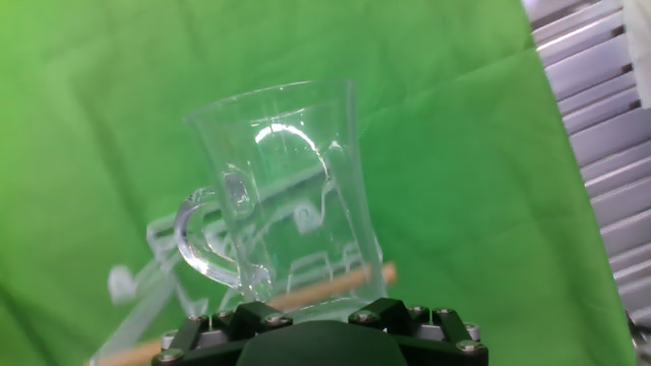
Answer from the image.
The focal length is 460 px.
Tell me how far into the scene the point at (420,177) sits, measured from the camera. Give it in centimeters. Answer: 49cm
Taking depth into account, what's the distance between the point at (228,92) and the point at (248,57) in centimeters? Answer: 4cm
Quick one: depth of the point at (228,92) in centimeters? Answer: 47cm
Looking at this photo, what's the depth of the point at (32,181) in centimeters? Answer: 49cm
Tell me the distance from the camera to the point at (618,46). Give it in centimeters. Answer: 47cm
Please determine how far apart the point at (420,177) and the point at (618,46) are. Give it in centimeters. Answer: 24cm
